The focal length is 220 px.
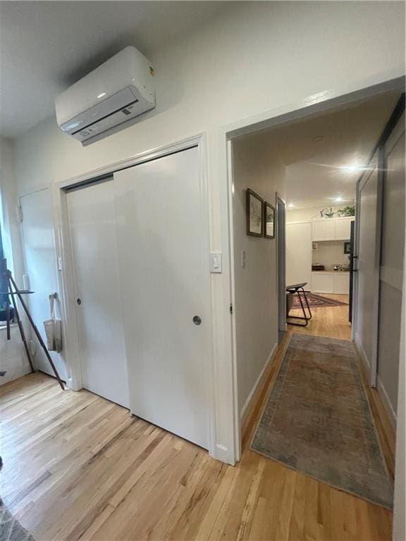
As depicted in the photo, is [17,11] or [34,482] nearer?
[17,11]

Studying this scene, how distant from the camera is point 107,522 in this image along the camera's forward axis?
1085 mm

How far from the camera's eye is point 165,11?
44.1 inches

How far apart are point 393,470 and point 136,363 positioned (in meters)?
1.78

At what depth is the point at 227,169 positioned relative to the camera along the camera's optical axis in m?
1.19

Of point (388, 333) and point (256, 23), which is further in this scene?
point (388, 333)

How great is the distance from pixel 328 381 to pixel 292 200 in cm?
432

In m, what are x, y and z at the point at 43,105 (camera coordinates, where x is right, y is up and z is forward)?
(-1.34, 1.39, 1.81)

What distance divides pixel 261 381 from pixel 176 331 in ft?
4.13

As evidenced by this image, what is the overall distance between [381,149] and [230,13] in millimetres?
1792

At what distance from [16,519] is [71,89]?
8.31 ft

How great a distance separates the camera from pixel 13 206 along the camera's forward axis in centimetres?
239

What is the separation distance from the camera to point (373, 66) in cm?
87

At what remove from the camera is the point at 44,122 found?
200cm

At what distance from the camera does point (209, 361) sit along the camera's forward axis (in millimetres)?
1352

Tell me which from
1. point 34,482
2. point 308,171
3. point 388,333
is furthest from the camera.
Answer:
point 308,171

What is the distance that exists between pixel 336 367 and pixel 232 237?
219 centimetres

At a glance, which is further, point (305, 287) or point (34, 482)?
point (305, 287)

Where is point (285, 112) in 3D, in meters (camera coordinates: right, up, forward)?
(0.39, 0.76, 1.03)

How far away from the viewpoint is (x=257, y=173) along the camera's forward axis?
2008 millimetres

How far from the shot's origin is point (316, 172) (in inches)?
134

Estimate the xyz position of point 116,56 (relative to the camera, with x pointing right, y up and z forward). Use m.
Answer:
(-0.50, 1.24, 1.24)

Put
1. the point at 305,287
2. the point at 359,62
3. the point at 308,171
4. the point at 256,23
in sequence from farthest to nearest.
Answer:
the point at 305,287 → the point at 308,171 → the point at 256,23 → the point at 359,62
